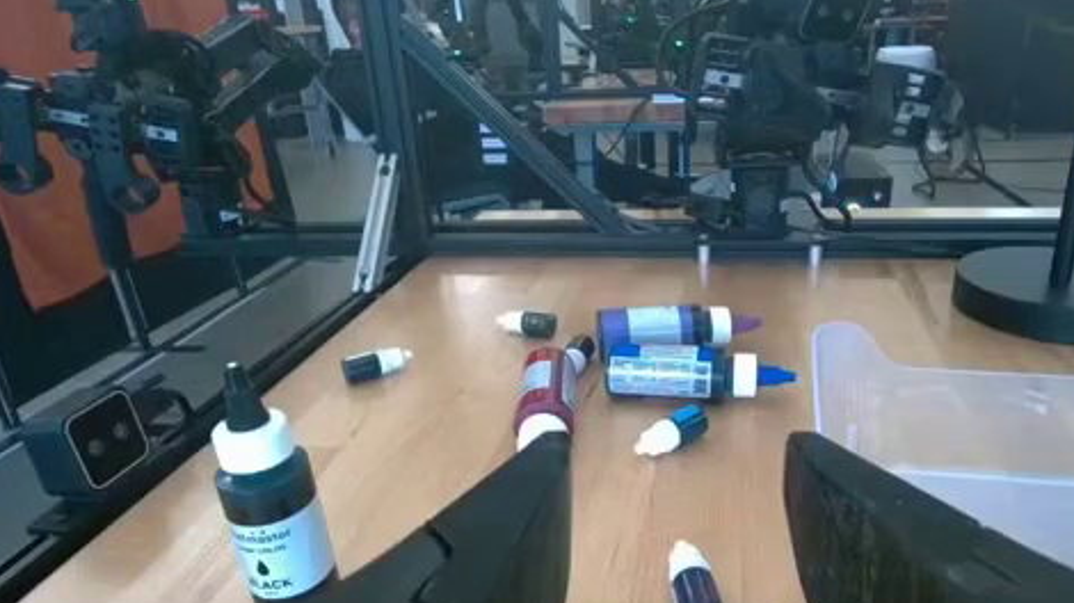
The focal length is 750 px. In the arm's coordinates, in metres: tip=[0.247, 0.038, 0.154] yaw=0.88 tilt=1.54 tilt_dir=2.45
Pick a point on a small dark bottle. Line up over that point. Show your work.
Small dark bottle: at (266, 478)
Spot straight below the gripper: below the picture
Error right in the picture: about -0.148 m
Error up in the picture: about 0.146 m
Picture right, in the arm's axes = (cos(yaw), sin(yaw)) = (cos(0.88), sin(0.88)) = (0.637, 0.771)
Picture up, in the arm's axes = (-sin(yaw), cos(yaw)) = (-0.771, 0.637)
Move = error right * picture right + error up * picture up = -0.148 * (0.637, 0.771) + 0.146 * (-0.771, 0.637) = (-0.207, -0.021) m
New position = tip + move = (0.247, 0.038) + (-0.207, -0.021) = (0.040, 0.017) m
Distance to move = sqrt((-0.207)^2 + (-0.021)^2) = 0.208 m
Lined up before the move (within 0.02 m)? 0.208 >= 0.02, so no
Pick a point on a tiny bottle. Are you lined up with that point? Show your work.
Tiny bottle: at (693, 581)
Spot straight below the gripper: below the picture
Error right in the picture: about 0.014 m
Error up in the picture: about 0.156 m
Picture right, in the arm's axes = (cos(yaw), sin(yaw)) = (cos(0.88), sin(0.88)) = (0.637, 0.771)
Picture up, in the arm's axes = (-sin(yaw), cos(yaw)) = (-0.771, 0.637)
Move = error right * picture right + error up * picture up = 0.014 * (0.637, 0.771) + 0.156 * (-0.771, 0.637) = (-0.111, 0.110) m
New position = tip + move = (0.247, 0.038) + (-0.111, 0.110) = (0.136, 0.148) m
Distance to move = sqrt((-0.111)^2 + 0.110^2) = 0.156 m
Lined up (within 0.02 m)? 0.156 >= 0.02, so no
